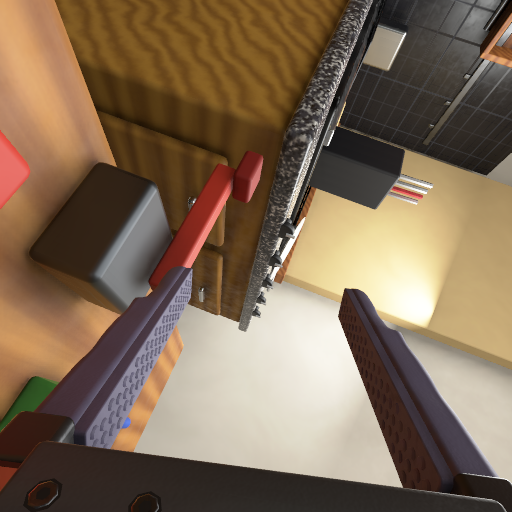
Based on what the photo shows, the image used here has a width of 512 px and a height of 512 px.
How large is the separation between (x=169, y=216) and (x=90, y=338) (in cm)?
45.6

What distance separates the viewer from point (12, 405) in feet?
0.723

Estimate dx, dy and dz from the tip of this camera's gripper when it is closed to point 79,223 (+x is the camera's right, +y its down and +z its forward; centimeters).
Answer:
(-10.8, -3.8, 2.3)

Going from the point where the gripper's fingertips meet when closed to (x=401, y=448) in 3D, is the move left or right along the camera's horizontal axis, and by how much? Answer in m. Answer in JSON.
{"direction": "right", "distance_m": 0.034}

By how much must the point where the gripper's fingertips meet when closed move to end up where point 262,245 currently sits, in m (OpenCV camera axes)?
(0.009, -0.041, 0.525)

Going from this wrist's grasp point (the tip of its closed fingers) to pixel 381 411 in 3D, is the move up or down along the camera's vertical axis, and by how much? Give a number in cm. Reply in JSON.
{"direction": "down", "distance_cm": 3.0}

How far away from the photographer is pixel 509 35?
1.498 meters

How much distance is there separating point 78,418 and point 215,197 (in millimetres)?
223

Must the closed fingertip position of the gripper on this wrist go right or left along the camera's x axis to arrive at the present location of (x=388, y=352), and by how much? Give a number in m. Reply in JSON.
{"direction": "right", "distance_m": 0.040}

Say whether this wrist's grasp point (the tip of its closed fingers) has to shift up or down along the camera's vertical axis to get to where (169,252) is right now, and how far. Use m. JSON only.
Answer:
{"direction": "up", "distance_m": 0.021}

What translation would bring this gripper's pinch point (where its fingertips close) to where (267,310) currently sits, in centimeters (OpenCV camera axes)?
(5.4, 26.0, 149.6)

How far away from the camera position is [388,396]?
100mm

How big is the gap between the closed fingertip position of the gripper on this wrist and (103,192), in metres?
0.119

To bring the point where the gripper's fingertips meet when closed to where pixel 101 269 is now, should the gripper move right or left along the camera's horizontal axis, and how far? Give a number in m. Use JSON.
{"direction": "left", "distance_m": 0.092}

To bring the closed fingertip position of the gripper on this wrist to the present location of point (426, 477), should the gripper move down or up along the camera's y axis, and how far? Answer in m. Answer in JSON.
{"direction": "down", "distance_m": 0.033}

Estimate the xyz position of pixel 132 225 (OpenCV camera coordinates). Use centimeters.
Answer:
(-7.5, -1.8, 19.7)

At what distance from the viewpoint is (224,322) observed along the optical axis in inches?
63.36

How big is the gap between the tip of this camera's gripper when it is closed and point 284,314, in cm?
152.9

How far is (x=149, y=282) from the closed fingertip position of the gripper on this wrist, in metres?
0.109

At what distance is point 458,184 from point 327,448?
65.96 inches
